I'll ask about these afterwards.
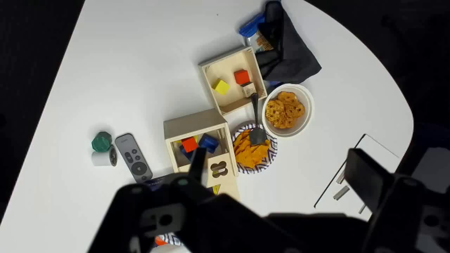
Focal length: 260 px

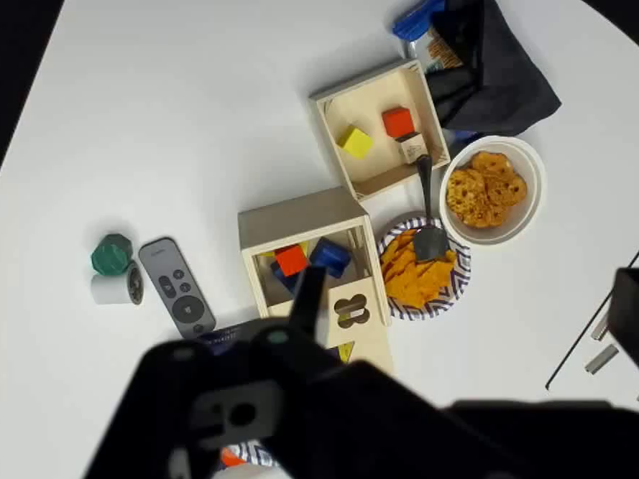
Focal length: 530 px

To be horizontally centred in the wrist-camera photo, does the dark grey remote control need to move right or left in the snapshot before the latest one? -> Right
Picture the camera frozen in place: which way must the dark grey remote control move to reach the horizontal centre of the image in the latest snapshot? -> Right
